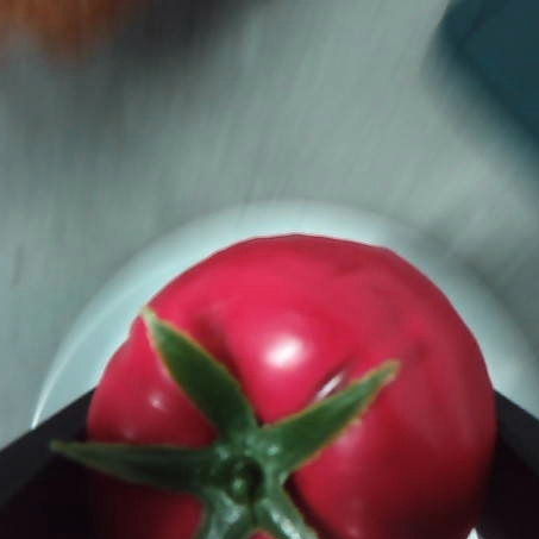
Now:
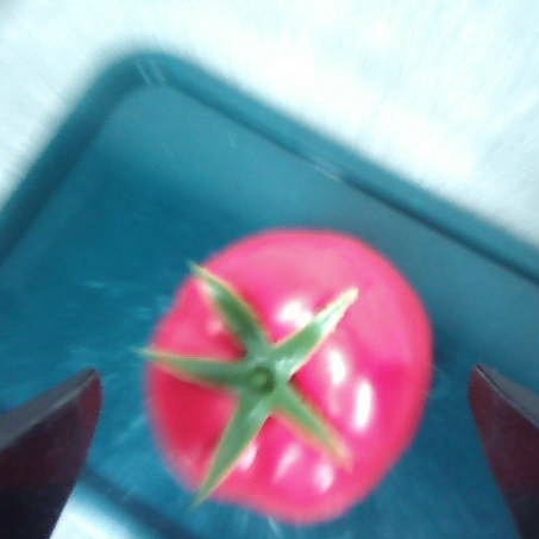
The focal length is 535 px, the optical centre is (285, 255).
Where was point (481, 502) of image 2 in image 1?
out of view
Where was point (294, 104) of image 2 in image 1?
out of view
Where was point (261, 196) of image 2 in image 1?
out of view
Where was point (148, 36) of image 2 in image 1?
out of view
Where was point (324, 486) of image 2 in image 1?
out of view
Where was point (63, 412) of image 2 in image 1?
on the gripper
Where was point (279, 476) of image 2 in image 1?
out of view
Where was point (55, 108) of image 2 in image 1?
out of view
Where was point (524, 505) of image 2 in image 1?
on the gripper
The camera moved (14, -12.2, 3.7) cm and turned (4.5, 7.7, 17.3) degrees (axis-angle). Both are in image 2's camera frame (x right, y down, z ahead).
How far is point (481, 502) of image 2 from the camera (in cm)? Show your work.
In image 1: out of view, so can't triangulate
Depth ≈ 17.6 cm
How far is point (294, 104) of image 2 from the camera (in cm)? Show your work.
In image 1: out of view, so can't triangulate
Depth ≈ 21.0 cm
